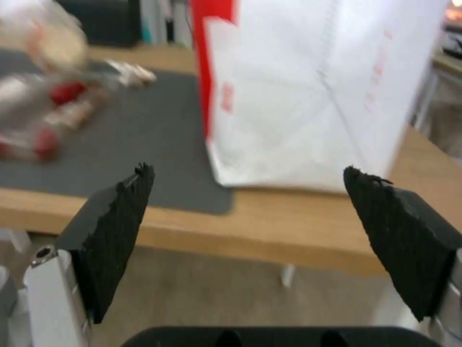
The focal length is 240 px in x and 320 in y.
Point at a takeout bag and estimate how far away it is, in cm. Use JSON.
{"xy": [313, 91], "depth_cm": 23.5}
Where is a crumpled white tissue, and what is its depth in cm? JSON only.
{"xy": [131, 73], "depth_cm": 46.6}
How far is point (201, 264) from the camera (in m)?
1.122
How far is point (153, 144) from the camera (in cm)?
34.3
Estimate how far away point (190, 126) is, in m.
0.393
